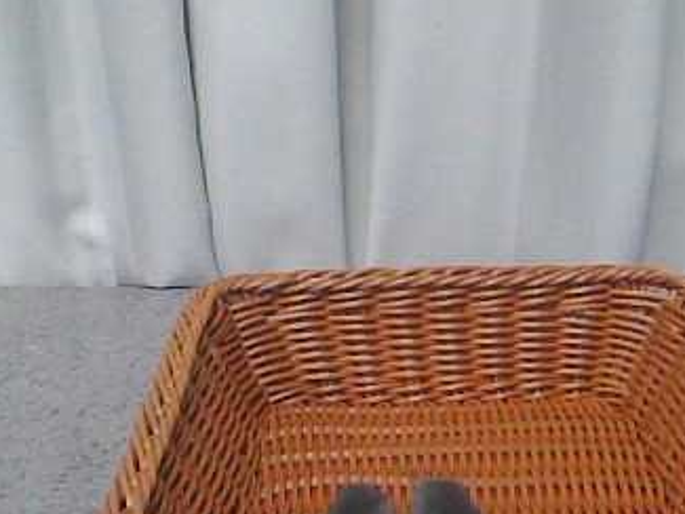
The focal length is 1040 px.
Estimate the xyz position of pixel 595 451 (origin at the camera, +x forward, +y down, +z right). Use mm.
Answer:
(439, 84, 109)

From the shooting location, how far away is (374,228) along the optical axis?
0.628m

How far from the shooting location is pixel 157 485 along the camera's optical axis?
0.342 m

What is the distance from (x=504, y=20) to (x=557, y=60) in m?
0.038

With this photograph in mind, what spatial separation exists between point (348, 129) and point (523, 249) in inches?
5.06

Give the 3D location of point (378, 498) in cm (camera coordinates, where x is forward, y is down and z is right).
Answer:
(10.6, 2.5, 0.4)

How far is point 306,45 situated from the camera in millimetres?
576

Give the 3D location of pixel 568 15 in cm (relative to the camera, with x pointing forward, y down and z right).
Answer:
(57.1, -13.2, 12.3)

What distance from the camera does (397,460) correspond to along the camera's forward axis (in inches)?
17.27

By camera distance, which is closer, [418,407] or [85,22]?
[418,407]

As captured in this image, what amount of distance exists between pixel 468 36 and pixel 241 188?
0.157m

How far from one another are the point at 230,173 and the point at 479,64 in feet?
0.511

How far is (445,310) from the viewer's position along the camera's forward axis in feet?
1.598

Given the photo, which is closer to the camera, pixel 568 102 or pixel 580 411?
pixel 580 411

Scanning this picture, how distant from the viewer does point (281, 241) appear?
632mm

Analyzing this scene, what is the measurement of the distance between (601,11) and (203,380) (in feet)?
1.017

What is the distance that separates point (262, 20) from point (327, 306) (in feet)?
0.581

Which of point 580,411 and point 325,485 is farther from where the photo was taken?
point 580,411

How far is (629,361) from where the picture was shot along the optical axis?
0.484 meters

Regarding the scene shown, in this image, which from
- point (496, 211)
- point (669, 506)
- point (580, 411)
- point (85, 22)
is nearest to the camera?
point (669, 506)

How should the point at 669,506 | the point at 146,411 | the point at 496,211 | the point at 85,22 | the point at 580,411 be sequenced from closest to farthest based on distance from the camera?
the point at 146,411 → the point at 669,506 → the point at 580,411 → the point at 85,22 → the point at 496,211

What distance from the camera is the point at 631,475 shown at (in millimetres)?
424

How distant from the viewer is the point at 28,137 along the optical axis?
618 mm
